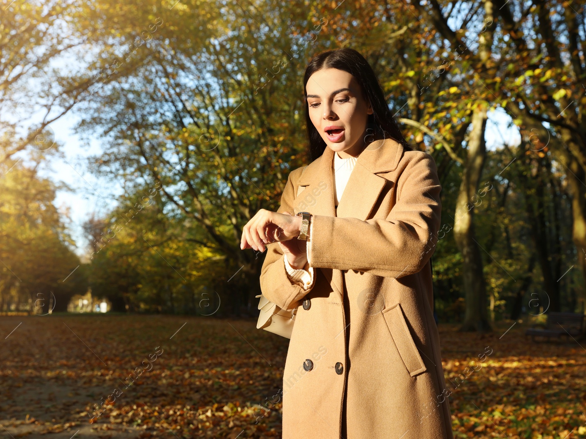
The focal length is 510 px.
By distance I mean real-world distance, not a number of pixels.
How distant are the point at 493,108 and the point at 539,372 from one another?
16.8 ft

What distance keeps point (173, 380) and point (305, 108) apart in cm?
849

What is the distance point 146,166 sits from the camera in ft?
54.0

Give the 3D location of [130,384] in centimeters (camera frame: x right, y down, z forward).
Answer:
(-292, 297, 921)

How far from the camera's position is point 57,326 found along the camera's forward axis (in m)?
27.4

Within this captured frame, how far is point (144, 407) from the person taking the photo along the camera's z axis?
7.40 metres

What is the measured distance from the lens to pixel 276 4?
13.1 meters

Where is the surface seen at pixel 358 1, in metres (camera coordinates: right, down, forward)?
(1.52, -5.03, 11.88)

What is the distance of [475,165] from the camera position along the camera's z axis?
47.9 feet

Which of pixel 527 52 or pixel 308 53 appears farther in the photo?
pixel 308 53

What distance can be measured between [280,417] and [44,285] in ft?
142

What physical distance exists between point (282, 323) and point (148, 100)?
15.3 metres

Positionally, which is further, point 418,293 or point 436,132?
point 436,132

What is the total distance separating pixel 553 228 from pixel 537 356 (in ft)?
78.4

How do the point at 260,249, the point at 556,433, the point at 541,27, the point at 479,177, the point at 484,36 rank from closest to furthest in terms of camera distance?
1. the point at 260,249
2. the point at 556,433
3. the point at 484,36
4. the point at 541,27
5. the point at 479,177

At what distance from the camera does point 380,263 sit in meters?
1.57

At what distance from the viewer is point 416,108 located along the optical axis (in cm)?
1268

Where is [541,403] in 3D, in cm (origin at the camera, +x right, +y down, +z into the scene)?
(349, 259, 726)

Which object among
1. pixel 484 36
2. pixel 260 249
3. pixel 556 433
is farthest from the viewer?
pixel 484 36

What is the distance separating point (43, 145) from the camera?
16.4m

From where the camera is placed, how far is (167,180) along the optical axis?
54.4 ft

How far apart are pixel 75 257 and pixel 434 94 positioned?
4211 centimetres

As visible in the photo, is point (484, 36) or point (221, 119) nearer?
point (484, 36)
